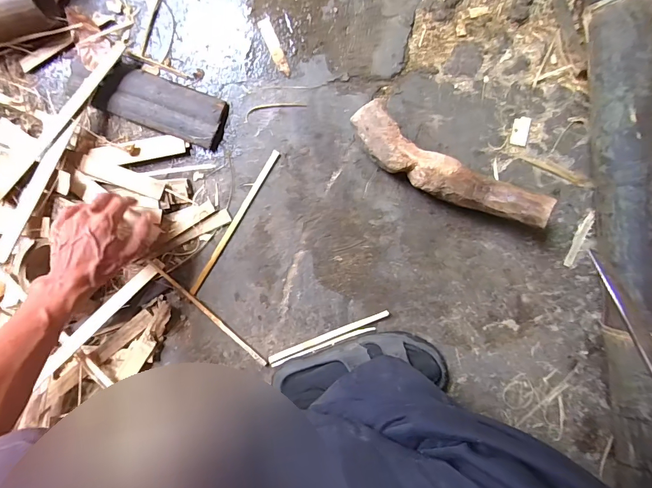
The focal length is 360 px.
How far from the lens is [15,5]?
1.599 feet

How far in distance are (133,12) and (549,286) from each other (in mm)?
741

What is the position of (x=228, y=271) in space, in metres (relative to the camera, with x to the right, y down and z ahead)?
(-0.150, 0.042, 0.555)

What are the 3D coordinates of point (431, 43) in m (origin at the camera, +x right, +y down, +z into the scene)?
(0.155, -0.296, 0.531)

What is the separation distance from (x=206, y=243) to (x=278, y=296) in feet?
0.450

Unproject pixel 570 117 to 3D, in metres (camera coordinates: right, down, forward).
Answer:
(0.363, -0.188, 0.534)

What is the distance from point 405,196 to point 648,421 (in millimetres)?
424

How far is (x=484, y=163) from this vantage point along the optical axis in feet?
1.758

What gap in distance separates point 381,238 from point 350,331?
14.8cm

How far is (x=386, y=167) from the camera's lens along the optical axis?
1.615 feet

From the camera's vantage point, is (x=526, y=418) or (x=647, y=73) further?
(x=526, y=418)

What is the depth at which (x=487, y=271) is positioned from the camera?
1.750ft

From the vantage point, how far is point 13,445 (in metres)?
0.227

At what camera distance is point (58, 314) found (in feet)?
1.223

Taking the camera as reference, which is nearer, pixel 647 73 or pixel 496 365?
pixel 647 73

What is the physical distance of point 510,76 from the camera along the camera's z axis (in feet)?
1.720

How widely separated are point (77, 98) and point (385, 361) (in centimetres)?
55.9

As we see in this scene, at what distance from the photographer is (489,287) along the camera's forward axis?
53.4 centimetres

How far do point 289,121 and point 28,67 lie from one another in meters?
0.402

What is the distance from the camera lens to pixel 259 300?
1.811ft
